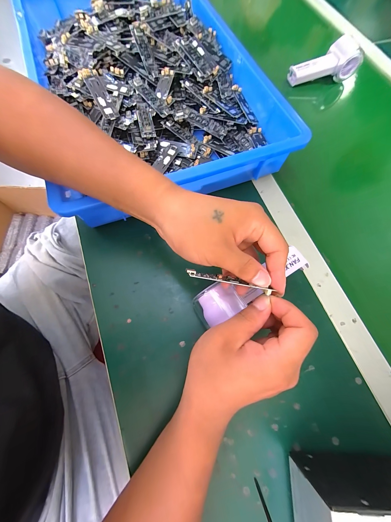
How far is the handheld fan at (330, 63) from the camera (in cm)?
43.1
